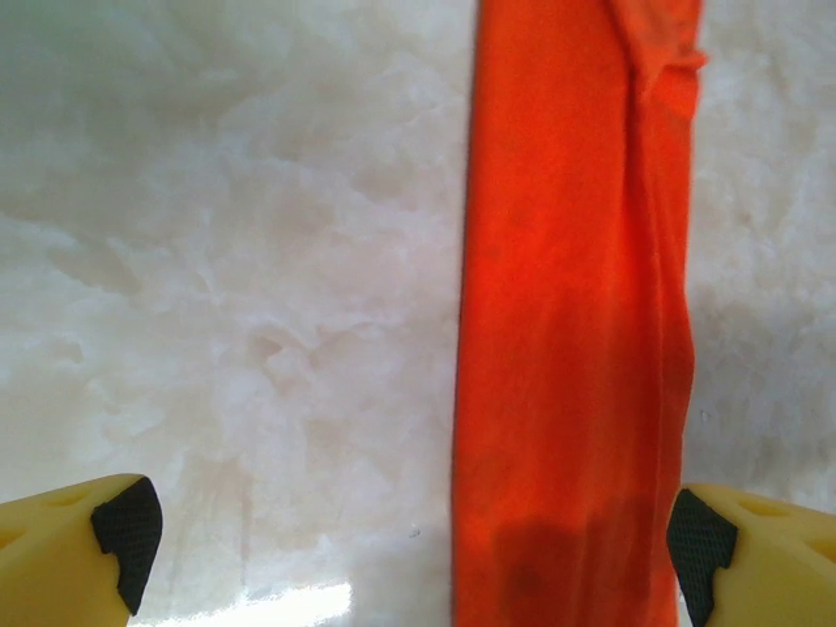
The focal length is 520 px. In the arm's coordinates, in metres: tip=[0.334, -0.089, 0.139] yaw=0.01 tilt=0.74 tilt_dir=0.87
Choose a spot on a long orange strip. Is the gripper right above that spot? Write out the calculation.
Long orange strip: pixel (562, 327)
Where the gripper would land: (249, 427)
Error right in the picture ≈ 0.157 m
Error up in the picture ≈ 0.044 m
Picture right, in the arm's axes = (cos(yaw), sin(yaw)) = (cos(0.01), sin(0.01)) = (1.000, 0.010)
Picture up, in the arm's axes = (-sin(yaw), cos(yaw)) = (-0.010, 1.000)
Move = error right × picture right + error up × picture up = 0.157 × (1.000, 0.010) + 0.044 × (-0.010, 1.000) = (0.157, 0.046) m
Goal = tip + move = (0.334, -0.089) + (0.157, 0.046) = (0.491, -0.043) m
Distance to move = √(0.157² + 0.046²) = 0.164 m
Lined up (within 0.02 m)? 0.164 ≥ 0.02, so no
